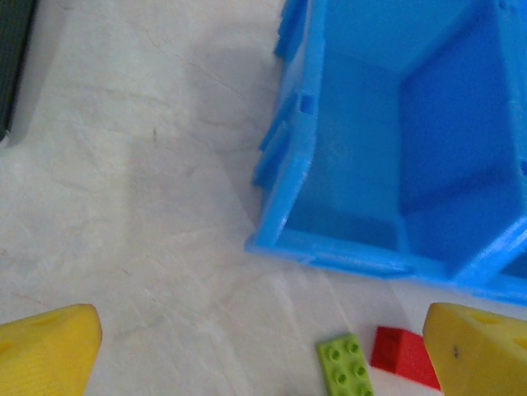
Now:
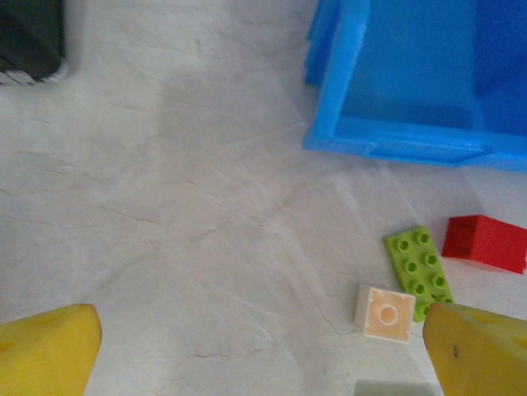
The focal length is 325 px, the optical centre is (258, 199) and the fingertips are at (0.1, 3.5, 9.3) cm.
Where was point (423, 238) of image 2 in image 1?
[353, 348]
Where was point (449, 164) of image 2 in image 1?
[378, 277]
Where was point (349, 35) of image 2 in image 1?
[295, 169]
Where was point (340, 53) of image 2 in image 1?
[287, 180]
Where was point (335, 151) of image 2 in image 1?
[276, 257]
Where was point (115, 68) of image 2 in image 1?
[63, 144]
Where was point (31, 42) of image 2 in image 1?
out of view
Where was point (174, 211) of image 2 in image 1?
[102, 303]
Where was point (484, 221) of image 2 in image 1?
[408, 336]
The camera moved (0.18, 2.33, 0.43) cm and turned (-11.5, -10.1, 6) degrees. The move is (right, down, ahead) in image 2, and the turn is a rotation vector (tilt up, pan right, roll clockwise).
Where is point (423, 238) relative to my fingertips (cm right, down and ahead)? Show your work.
Same point in image 1: (353, 348)
Lens distortion: small
Corrected for the turn = (353, 348) rotated by (11.5, 10.1, -6) degrees = (423, 269)
Parallax in y = 269 - 238 = 31 px
Pixels from centre = 269 - 199 = 70 px
Depth = (focal length * move down - pixels from centre * move ahead) / parallax = (325 * 2.33 - 70 * 0.43) / 31 = (757.25 - 30.1) / 31 = 727.15 / 31 = 23.5 cm
Right of the camera ≈ 12.1 cm
Down from the camera ≈ 2.9 cm
From the fingertips = (right, down, depth) - fingertips = (12.1, 2.9, 23.5) - (0.1, 3.5, 9.3) = (12.0, -0.6, 14.2) cm
Between the fingers? no
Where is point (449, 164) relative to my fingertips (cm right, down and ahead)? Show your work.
Same point in image 1: (378, 277)
Lens distortion: small
Corrected for the turn = (378, 277) rotated by (11.5, 10.1, -6) degrees = (449, 197)
Parallax in y = 197 - 164 = 33 px
Pixels from centre = 197 - 199 = -2 px
Depth = (focal length * move down - pixels from centre * move ahead) / parallax = (325 * 2.33 - (-2) * 0.43) / 33 = (757.25 - (-0.86)) / 33 = 758.11 / 33 = 23.0 cm
Right of the camera ≈ 13.7 cm
Down from the camera ≈ -2.5 cm
From the fingertips = (right, down, depth) - fingertips = (13.7, -2.5, 23.0) - (0.1, 3.5, 9.3) = (13.6, -6.0, 13.7) cm
Between the fingers? no
